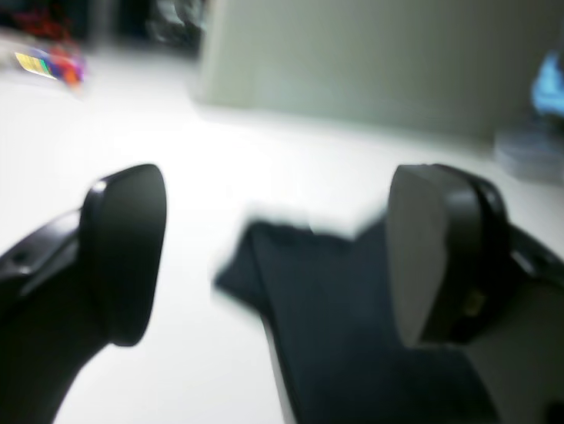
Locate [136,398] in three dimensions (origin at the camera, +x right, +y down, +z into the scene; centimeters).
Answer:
(-7.8, 10.0, 22.1)

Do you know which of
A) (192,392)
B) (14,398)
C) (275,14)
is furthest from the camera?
(275,14)

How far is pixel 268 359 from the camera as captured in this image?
0.27 meters

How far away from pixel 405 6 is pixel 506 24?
0.606 feet

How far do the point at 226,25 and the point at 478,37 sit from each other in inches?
16.86

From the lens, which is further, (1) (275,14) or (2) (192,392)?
(1) (275,14)

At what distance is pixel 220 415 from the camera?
222 millimetres

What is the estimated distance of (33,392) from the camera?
0.07 m

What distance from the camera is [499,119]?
0.80 meters

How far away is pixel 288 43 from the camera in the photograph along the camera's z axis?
2.327 feet

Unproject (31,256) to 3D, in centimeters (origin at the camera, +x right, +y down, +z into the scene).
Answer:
(-4.2, 0.7, 7.0)

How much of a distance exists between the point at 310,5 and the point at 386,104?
213mm

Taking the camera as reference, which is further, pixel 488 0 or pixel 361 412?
pixel 488 0

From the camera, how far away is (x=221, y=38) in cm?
70.5

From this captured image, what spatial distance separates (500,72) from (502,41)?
5.2 cm

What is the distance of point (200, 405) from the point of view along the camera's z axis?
0.23 metres

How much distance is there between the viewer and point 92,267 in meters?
0.07

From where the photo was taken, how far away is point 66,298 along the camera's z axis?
0.07 meters

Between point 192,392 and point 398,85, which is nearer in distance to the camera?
point 192,392

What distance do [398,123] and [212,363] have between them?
25.25 inches

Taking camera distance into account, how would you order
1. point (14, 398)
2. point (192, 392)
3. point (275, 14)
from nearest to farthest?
1. point (14, 398)
2. point (192, 392)
3. point (275, 14)

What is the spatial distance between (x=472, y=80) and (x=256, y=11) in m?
0.40

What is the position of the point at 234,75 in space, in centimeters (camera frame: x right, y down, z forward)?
(-8.1, -23.3, 73.0)
